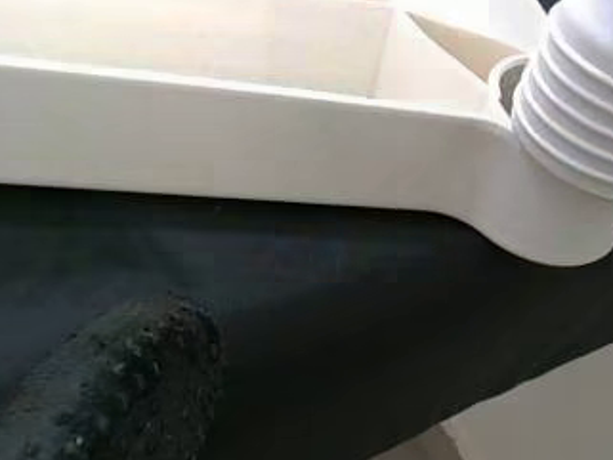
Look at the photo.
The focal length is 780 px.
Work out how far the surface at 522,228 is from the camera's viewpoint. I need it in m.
0.213 m.

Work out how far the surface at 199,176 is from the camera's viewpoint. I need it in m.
0.202 m.

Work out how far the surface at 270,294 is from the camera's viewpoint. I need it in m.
0.188 m.

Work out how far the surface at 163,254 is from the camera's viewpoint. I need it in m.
0.192 m.

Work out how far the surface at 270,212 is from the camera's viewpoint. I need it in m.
0.209 m.

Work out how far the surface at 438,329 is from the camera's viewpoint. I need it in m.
0.222 m.

